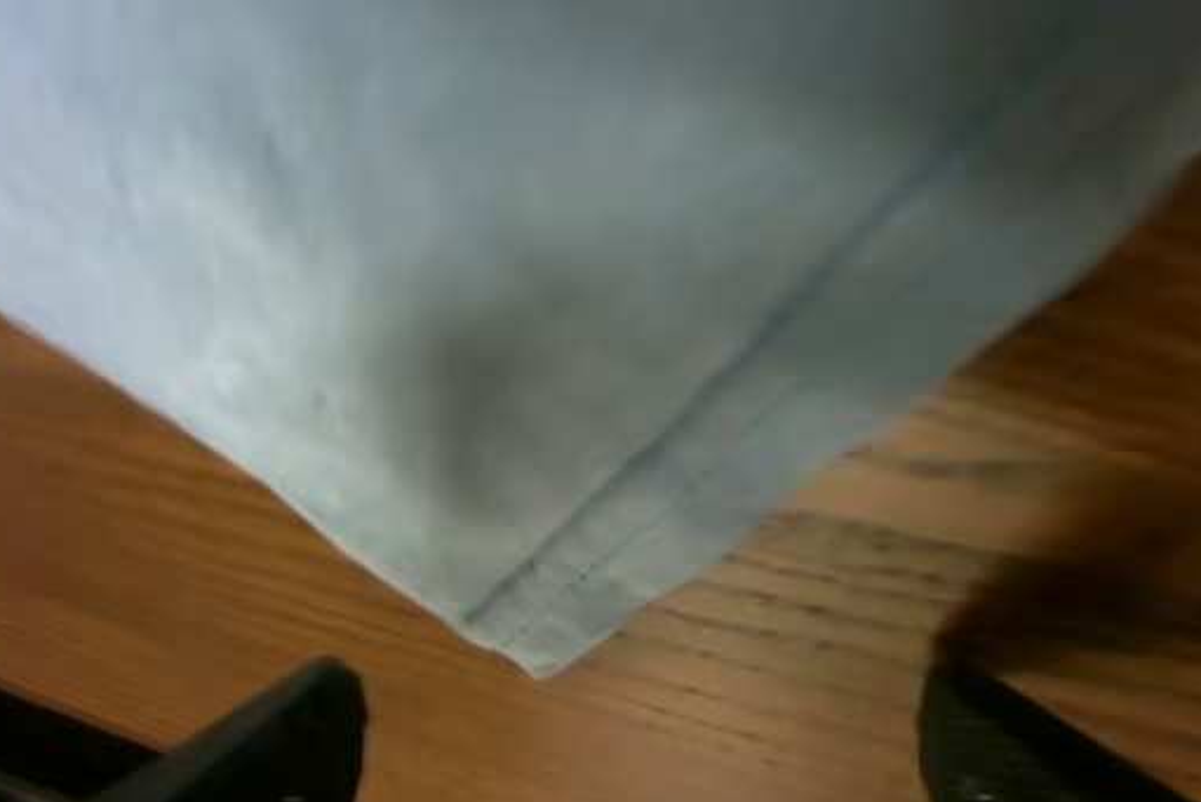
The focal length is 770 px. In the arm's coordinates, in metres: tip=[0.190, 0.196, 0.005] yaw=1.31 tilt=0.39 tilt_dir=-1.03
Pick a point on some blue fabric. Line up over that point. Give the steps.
Blue fabric: at (539, 259)
Spot straight below the gripper: (671, 598)
Error right in the image ≈ -0.015 m
Error up in the image ≈ 0.050 m
Image right, in the arm's axes = (cos(yaw), sin(yaw)) = (cos(1.31), sin(1.31)) = (0.258, 0.966)
Image up, in the arm's axes = (-sin(yaw), cos(yaw)) = (-0.966, 0.258)
Move = error right × image right + error up × image up = -0.015 × (0.258, 0.966) + 0.050 × (-0.966, 0.258) = (-0.052, -0.002) m
New position = tip + move = (0.190, 0.196) + (-0.052, -0.002) = (0.138, 0.194) m
Distance to move = √((-0.052)² + (-0.002)²) = 0.052 m
Already lined up (within 0.02 m)? 0.052 ≥ 0.02, so no
